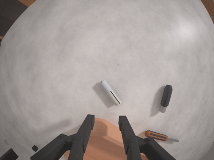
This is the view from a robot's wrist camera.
1. Give me the range from the camera to the cap near [34, 148]. Report lengths in millimetres. Reply in plain English.
Somewhere near 165 millimeters.
2. Give me the range from the camera to the battery near [110, 93]. Report lengths in millimetres. Reply in plain English.
Somewhere near 135 millimeters.
3. Give me the range from the camera to the plug near [166, 98]. Report lengths in millimetres. Reply in plain English.
Somewhere near 130 millimeters.
4. Give me the range from the camera to the tray near [103, 146]. Report lengths in millimetres. Reply in plain English.
Somewhere near 157 millimeters.
5. Give me the range from the camera to the screwdriver near [158, 136]. Report lengths in millimetres. Reply in plain English.
Somewhere near 139 millimeters.
6. Give me the range from the camera to point [180, 38]. Report lengths in millimetres. Reply in plain English.
Somewhere near 129 millimeters.
7. What's the distance from my viewpoint to point [110, 41]? Report lengths in millimetres. Reply in plain English.
Around 136 millimeters.
8. Give the 3D distance separating the tray near [103, 146] and point [180, 38]. Report lengths in millimetres. Reply in plain English.
Estimated: 273 millimeters.
